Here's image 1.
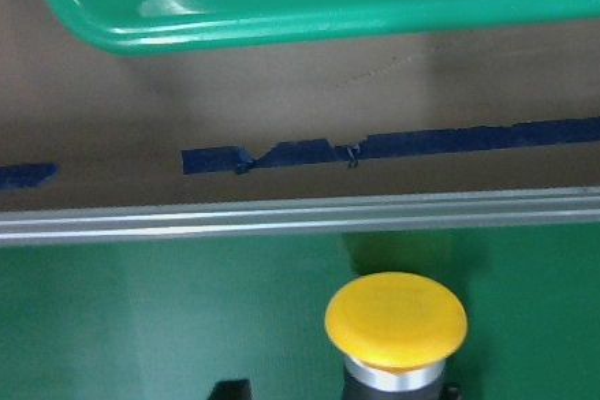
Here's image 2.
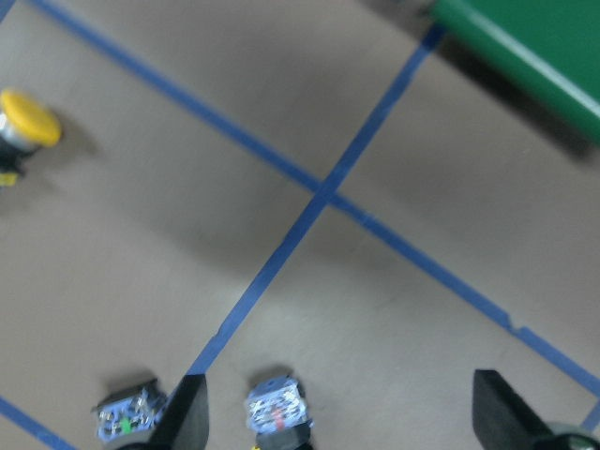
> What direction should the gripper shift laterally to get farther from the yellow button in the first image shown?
Right.
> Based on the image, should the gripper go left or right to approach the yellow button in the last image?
Left.
